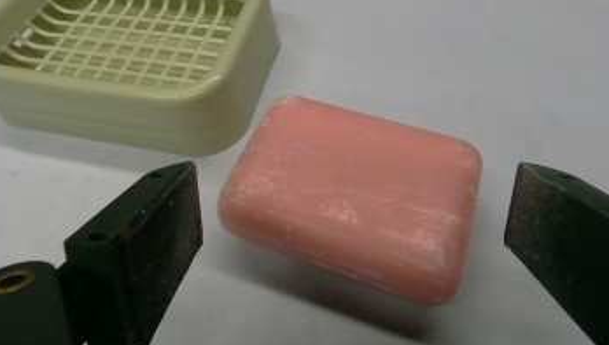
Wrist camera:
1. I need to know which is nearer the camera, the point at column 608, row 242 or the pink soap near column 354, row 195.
point at column 608, row 242
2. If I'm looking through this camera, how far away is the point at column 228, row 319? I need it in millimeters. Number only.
127
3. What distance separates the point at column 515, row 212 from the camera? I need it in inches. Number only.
3.5
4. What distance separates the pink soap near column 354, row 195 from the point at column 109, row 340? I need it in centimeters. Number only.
7.1
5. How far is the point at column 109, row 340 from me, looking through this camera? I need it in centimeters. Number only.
6.8
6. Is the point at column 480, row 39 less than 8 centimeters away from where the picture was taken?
no
